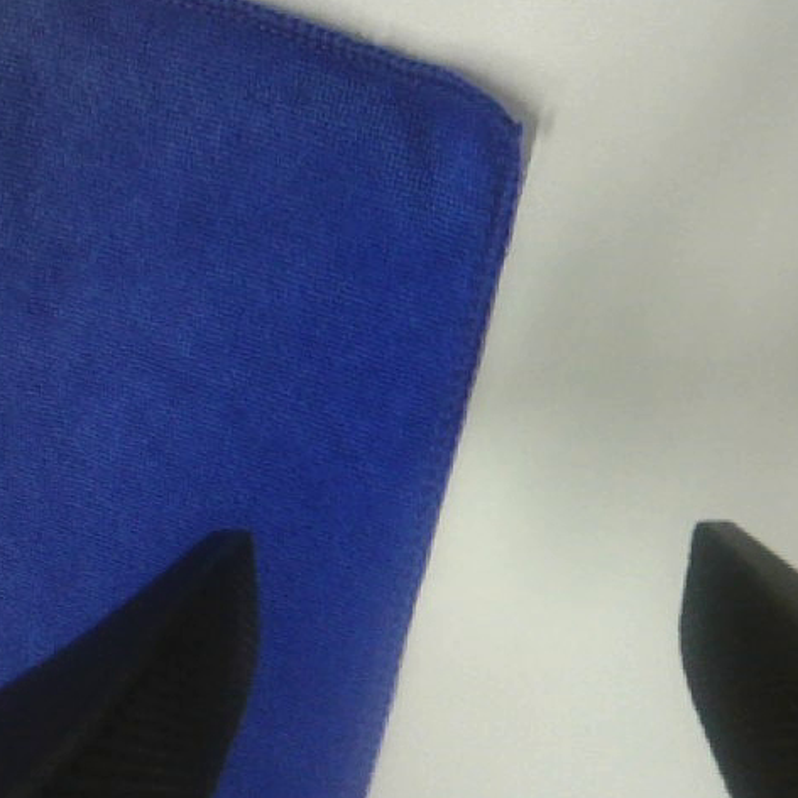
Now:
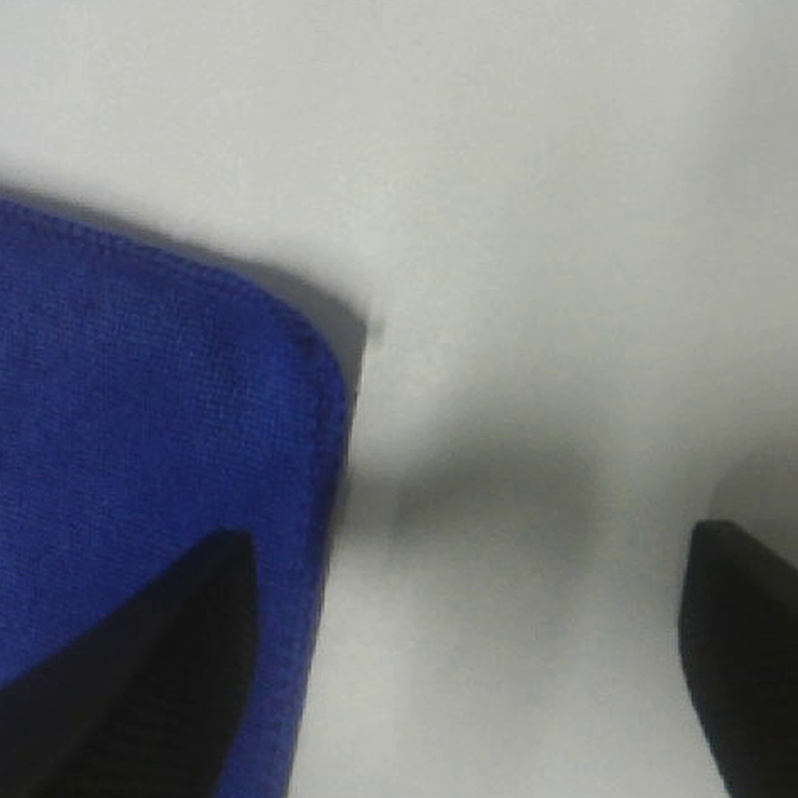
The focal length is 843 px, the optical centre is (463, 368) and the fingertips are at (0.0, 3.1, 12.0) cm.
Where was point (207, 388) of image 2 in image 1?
[404, 166]
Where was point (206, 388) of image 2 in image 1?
[403, 166]
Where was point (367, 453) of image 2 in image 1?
[530, 227]
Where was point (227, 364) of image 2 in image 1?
[420, 148]
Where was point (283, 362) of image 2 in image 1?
[468, 146]
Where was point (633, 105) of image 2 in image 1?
out of view
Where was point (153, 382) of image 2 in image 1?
[358, 161]
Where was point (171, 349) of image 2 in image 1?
[375, 132]
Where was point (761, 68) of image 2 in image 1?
out of view
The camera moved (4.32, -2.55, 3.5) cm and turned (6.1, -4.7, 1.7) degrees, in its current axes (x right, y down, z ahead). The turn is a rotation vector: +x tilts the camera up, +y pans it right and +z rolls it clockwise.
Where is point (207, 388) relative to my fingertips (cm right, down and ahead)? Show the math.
Match in image 1: (404, 166)
Lens distortion: small
Without the rotation = (404, 166) rotated by (-6.1, 4.7, -1.7) degrees = (469, 260)
Disparity in x = 469 − 207 = 262 px
Pixels from centre = 469 − 463 = 6 px
Depth = (focal length × move right − pixels from centre × move ahead) / disparity = (843 × 4.32 − 6 × 3.5) / 262 = (3641.76 − 21) / 262 = 3620.76 / 262 = 13.8 cm
Right of the camera = (x − centre x) × depth / focal length = (207 − 463) × 13.8 / 843 = -4.2 cm
Down from the camera = (y − centre y) × depth / focal length = (388 − 368) × 13.8 / 843 = 0.3 cm
From the fingertips = (right, down, depth) − fingertips = (-4.2, 0.3, 13.8) − (0.0, 3.1, 12.0) = (-4.2, -2.8, 1.8) cm
Would the fingertips close on that exact spot? no
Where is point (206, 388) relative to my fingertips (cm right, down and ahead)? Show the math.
Match in image 1: (403, 166)
Lens distortion: small
Without the rotation = (403, 166) rotated by (-6.1, 4.7, -1.7) degrees = (468, 260)
Disparity in x = 468 − 206 = 262 px
Pixels from centre = 468 − 463 = 5 px
Depth = (focal length × move right − pixels from centre × move ahead) / disparity = (843 × 4.32 − 5 × 3.5) / 262 = (3641.76 − 17.5) / 262 = 3624.26 / 262 = 13.8 cm
Right of the camera = (x − centre x) × depth / focal length = (206 − 463) × 13.8 / 843 = -4.2 cm
Down from the camera = (y − centre y) × depth / focal length = (388 − 368) × 13.8 / 843 = 0.3 cm
From the fingertips = (right, down, depth) − fingertips = (-4.2, 0.3, 13.8) − (0.0, 3.1, 12.0) = (-4.2, -2.8, 1.8) cm
Would the fingertips close on that exact spot? no
